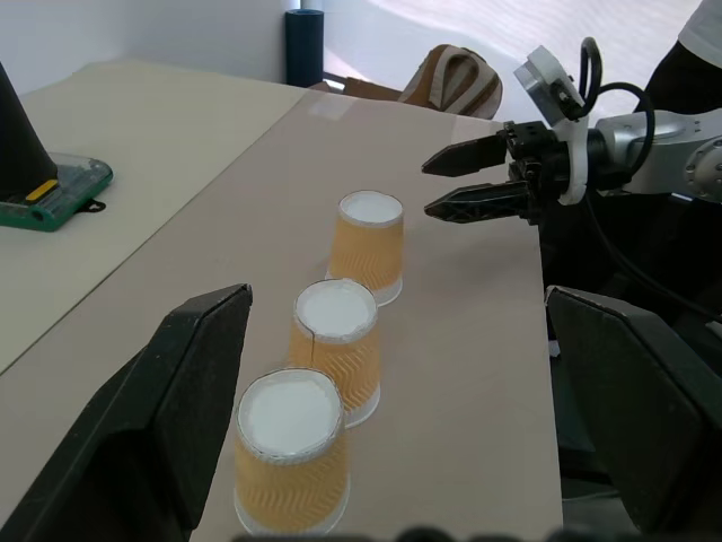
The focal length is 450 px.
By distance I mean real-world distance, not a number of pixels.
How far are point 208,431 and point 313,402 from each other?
140 mm

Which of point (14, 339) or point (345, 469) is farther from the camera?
point (14, 339)

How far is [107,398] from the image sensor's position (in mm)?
62

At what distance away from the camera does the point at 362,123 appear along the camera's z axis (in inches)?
27.68

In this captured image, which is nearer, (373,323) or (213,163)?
(373,323)

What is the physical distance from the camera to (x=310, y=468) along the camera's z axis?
0.664 ft

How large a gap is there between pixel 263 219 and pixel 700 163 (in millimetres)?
391

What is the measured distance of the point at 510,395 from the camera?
32.7 cm

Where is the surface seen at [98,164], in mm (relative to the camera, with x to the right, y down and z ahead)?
(-292, -120, 491)

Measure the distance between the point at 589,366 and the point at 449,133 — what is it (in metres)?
0.67

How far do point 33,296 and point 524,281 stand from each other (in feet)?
1.42

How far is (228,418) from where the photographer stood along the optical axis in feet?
0.28

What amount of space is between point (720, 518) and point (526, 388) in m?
0.29

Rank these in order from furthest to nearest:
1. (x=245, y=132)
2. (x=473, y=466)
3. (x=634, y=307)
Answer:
(x=245, y=132), (x=473, y=466), (x=634, y=307)

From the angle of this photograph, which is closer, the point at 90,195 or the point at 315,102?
the point at 90,195

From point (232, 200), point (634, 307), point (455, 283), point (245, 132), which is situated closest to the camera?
point (634, 307)

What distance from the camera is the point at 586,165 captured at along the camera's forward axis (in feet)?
1.11

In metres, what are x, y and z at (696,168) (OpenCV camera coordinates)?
(0.264, -0.081, 0.345)

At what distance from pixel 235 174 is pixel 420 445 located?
1.285 ft

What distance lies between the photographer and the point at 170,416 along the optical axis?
6.2 cm

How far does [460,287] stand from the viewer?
0.41 m

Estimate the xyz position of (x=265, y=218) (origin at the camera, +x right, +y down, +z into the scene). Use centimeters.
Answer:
(-10.1, -5.7, 47.3)

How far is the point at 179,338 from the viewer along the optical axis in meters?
0.07
